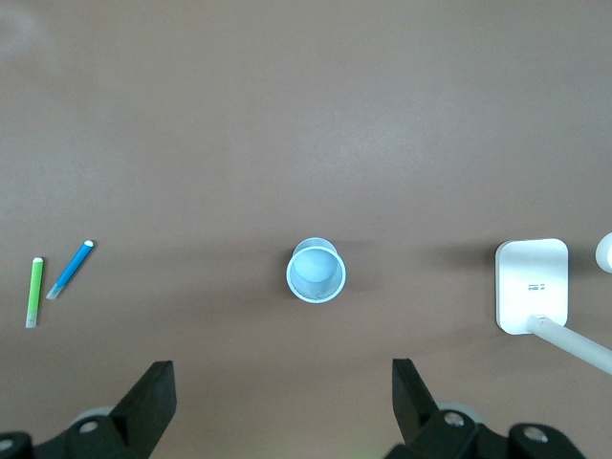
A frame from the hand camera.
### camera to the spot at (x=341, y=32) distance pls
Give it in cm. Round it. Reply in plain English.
The z-distance from the camera to the spot at (x=341, y=32) is 61 cm.

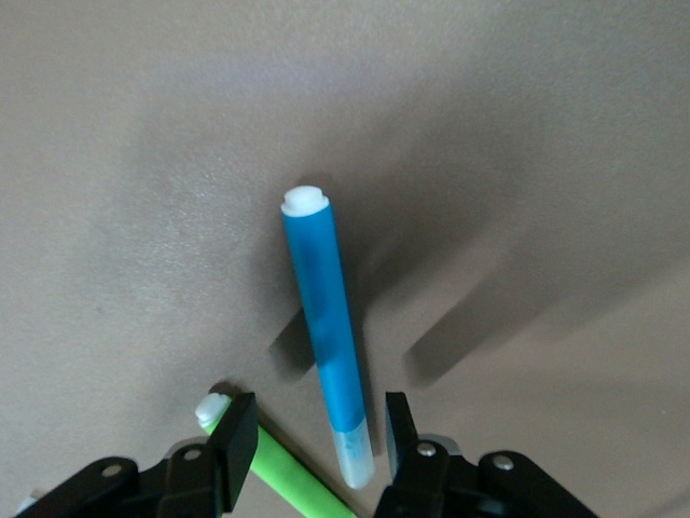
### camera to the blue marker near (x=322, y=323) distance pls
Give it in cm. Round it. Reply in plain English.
The z-distance from the camera to the blue marker near (x=322, y=323) is 14 cm.

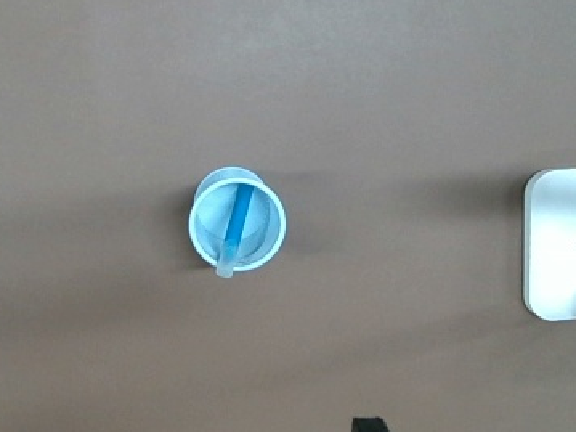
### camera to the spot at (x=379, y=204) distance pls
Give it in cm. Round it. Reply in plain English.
The z-distance from the camera to the spot at (x=379, y=204) is 69 cm.

